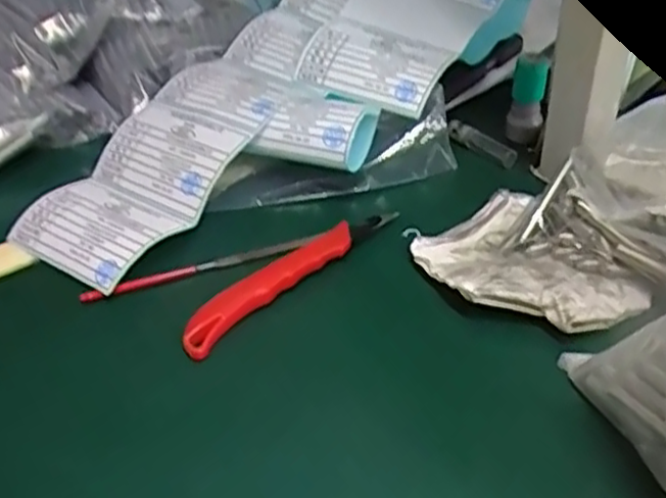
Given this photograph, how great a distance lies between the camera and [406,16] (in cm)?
54.4

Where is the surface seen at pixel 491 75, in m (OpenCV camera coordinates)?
(0.134, -0.147, 0.599)

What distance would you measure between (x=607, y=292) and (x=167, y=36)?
42.6 cm

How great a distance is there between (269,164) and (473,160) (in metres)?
0.142

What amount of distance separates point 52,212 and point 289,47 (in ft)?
0.705

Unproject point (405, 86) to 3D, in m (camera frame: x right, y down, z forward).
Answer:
(0.049, -0.111, 0.483)

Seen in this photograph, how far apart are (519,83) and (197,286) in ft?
0.873

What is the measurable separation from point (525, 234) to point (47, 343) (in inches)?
10.68

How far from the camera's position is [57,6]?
1.983ft

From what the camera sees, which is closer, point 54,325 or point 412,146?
point 54,325

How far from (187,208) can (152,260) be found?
0.047 meters

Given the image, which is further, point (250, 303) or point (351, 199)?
point (351, 199)

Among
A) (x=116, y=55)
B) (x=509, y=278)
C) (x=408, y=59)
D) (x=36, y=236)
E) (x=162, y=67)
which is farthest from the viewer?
(x=116, y=55)

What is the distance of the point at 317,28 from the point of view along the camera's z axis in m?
0.545

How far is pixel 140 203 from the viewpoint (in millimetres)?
446

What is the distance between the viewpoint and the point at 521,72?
49.1cm

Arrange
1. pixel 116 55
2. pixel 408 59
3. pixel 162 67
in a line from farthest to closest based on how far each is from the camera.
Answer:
pixel 116 55
pixel 162 67
pixel 408 59

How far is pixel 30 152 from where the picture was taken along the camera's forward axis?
20.99 inches

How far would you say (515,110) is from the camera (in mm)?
513

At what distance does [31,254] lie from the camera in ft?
1.433

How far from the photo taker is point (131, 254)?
41.0 centimetres

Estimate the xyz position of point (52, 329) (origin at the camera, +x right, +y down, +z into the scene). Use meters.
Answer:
(-0.152, 0.044, 0.386)

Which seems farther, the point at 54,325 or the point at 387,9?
the point at 387,9
